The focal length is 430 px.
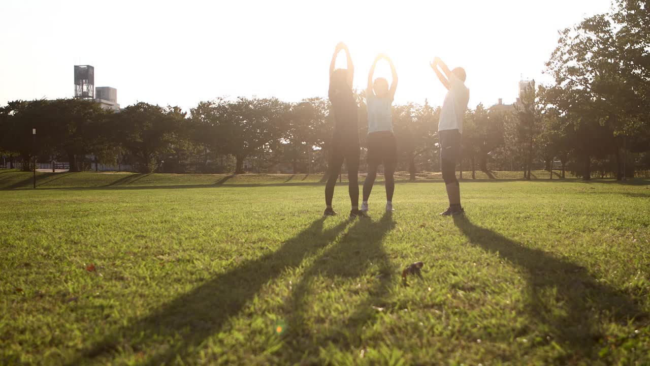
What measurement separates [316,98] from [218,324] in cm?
6028

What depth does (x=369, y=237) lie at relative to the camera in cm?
468

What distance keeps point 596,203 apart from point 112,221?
390 inches

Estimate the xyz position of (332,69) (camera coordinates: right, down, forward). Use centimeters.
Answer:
(12, -176, 665)

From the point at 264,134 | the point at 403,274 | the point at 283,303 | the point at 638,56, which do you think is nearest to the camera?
the point at 283,303

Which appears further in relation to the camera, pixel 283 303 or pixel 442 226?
pixel 442 226

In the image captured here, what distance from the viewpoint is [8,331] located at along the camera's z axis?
219 centimetres

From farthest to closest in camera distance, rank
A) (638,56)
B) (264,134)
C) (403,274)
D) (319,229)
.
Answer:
(264,134) → (638,56) → (319,229) → (403,274)

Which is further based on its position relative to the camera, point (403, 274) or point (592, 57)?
point (592, 57)

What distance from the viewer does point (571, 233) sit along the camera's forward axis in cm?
494

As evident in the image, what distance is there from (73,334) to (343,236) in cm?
305

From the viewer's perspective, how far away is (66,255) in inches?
159

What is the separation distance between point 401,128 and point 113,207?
44990 mm

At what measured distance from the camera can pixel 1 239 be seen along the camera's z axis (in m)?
5.16

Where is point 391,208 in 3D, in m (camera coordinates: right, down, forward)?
(1.18, 0.45, 7.55)

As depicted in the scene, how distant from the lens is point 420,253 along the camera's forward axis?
3816 millimetres

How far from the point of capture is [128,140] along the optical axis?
2189 inches

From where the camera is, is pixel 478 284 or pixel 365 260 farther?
pixel 365 260

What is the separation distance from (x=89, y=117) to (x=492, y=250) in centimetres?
5924

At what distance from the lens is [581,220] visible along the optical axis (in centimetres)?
604

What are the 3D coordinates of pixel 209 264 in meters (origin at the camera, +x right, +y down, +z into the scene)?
(-0.95, 0.67, 3.51)

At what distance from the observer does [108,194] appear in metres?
21.1

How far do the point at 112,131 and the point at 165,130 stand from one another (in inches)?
261
